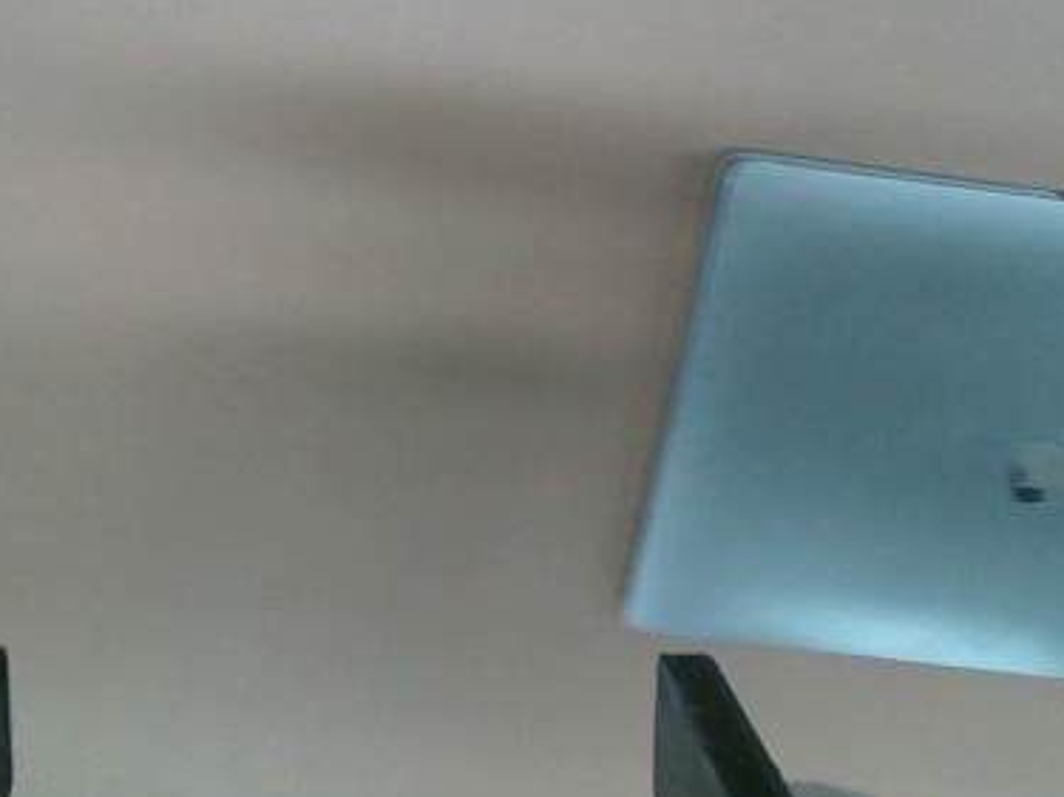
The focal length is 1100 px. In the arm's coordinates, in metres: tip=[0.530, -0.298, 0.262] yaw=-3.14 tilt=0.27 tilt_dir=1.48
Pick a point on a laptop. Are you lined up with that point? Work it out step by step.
Laptop: pixel (985, 424)
Spot straight below the gripper: (394, 174)
Error right in the image ≈ 0.234 m
Error up in the image ≈ -0.104 m
Image right, in the arm's axes = (cos(yaw), sin(yaw)) = (cos(-3.14), sin(-3.14)) = (-1.000, -0.002)
Image up, in the arm's axes = (-sin(yaw), cos(yaw)) = (0.002, -1.000)
Move = error right · image right + error up · image up = 0.234 · (-1.000, -0.002) + (-0.104) · (0.002, -1.000) = (-0.234, 0.104) m
Goal = tip + move = (0.530, -0.298) + (-0.234, 0.104) = (0.296, -0.194) m
Length of the move = √((-0.234)² + 0.104²) = 0.256 m
Lined up (within 0.02 m)? 0.256 ≥ 0.02, so no
